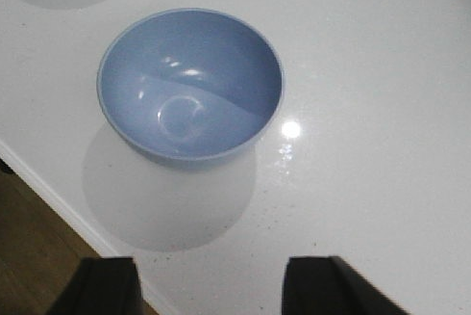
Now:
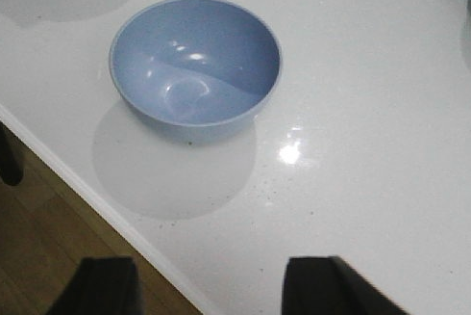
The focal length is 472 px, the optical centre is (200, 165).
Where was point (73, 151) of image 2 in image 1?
[61, 177]
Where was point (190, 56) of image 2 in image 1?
[185, 72]
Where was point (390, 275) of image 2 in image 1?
hidden
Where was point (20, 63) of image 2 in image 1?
[4, 77]
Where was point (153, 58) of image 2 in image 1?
[144, 77]
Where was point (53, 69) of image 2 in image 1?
[39, 84]
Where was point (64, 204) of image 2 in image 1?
hidden
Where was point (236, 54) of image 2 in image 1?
[235, 68]
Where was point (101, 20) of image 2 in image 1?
[90, 27]
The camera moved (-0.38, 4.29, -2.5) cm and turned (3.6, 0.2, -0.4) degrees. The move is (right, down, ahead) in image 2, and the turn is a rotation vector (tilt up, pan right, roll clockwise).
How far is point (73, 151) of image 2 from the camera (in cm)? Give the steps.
Same point in image 1: (61, 177)
Lens distortion: small
With the camera's turn undone = (61, 177) rotated by (-3.6, -0.2, 0.4) degrees = (59, 206)
Shift in y = 206 − 151 = 55 px
Pixels from centre = 206 − 165 = 41 px
Depth = (focal length × move down − pixels from centre × move ahead) ÷ shift = (472 × 4.29 − 41 × (-2.5)) ÷ 55 = (2024.88 − (-102.5)) ÷ 55 = 2127.38 ÷ 55 = 38.7 cm
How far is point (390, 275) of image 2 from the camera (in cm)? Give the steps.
Same point in image 1: hidden, so can't triangulate
Depth by eye ≈ 34.3 cm
